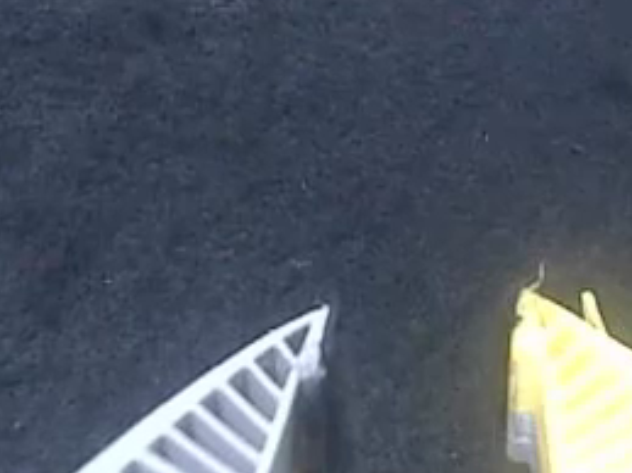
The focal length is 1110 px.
At what distance from the camera does the surface at column 477, row 249 appear? Tell me briefly.
25.9 cm from the camera.
I'm checking: the surface at column 203, row 352 further than 30 cm from the camera? Reply YES or NO.
NO
How much greater is the camera distance to the surface at column 606, row 23 than to the surface at column 377, row 459? Answer in a sentence.
It's 9.1 cm deeper.
Depth of the surface at column 228, row 193 from the viewer? Tell me briefly.
Roughly 26.0 cm.
Could you work out the distance between the surface at column 228, row 193 and the surface at column 377, row 459? Tell me briefly.
approx 7.2 cm
Report the point-to-point distance between the surface at column 198, row 54 and the surface at column 477, row 249. Tell me briefly.
Best guess: 8.9 cm.
What's the camera's distance to the surface at column 164, row 79? Tell me briefly.
Depth: 28.0 cm.
